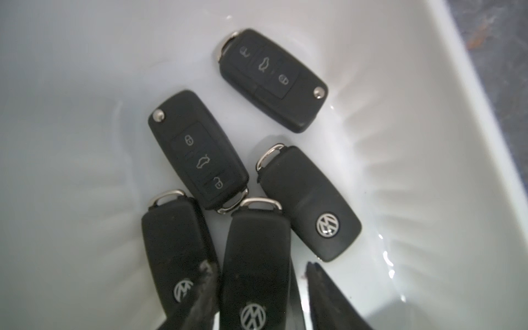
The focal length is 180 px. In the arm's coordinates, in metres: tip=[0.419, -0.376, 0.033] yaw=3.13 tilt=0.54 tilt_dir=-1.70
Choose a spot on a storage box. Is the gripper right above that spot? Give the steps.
Storage box: at (458, 120)
Where the gripper would land: (262, 271)
Error right in the picture ≈ 0.067 m
Error up in the picture ≈ 0.063 m
Picture right, in the arm's axes = (cos(yaw), sin(yaw)) = (cos(3.13), sin(3.13)) = (-1.000, 0.012)
Picture up, in the arm's axes = (-sin(yaw), cos(yaw)) = (-0.012, -1.000)
Move = error right × picture right + error up × picture up = 0.067 × (-1.000, 0.012) + 0.063 × (-0.012, -1.000) = (-0.068, -0.062) m
New position = tip + move = (0.419, -0.376) + (-0.068, -0.062) = (0.351, -0.438) m
Length of the move = √((-0.068)² + (-0.062)²) = 0.092 m
Lined up (within 0.02 m)? 0.092 ≥ 0.02, so no
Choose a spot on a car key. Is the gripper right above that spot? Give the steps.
Car key: at (254, 250)
Where the gripper would land: (262, 271)
Error right in the picture ≈ -0.004 m
Error up in the picture ≈ 0.011 m
Picture right, in the arm's axes = (cos(yaw), sin(yaw)) = (cos(3.13), sin(3.13)) = (-1.000, 0.012)
Picture up, in the arm's axes = (-sin(yaw), cos(yaw)) = (-0.012, -1.000)
Move = error right × picture right + error up × picture up = -0.004 × (-1.000, 0.012) + 0.011 × (-0.012, -1.000) = (0.004, -0.011) m
New position = tip + move = (0.419, -0.376) + (0.004, -0.011) = (0.423, -0.387) m
Length of the move = √(0.004² + (-0.011)²) = 0.012 m
Lined up (within 0.02 m)? 0.012 < 0.02, so yes
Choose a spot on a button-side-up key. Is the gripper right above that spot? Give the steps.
Button-side-up key: at (197, 148)
Where the gripper would land: (262, 271)
Error right in the picture ≈ -0.035 m
Error up in the picture ≈ 0.061 m
Picture right, in the arm's axes = (cos(yaw), sin(yaw)) = (cos(3.13), sin(3.13)) = (-1.000, 0.012)
Picture up, in the arm's axes = (-sin(yaw), cos(yaw)) = (-0.012, -1.000)
Move = error right × picture right + error up × picture up = -0.035 × (-1.000, 0.012) + 0.061 × (-0.012, -1.000) = (0.034, -0.061) m
New position = tip + move = (0.419, -0.376) + (0.034, -0.061) = (0.453, -0.437) m
Length of the move = √(0.034² + (-0.061)²) = 0.070 m
Lined up (within 0.02 m)? 0.070 ≥ 0.02, so no
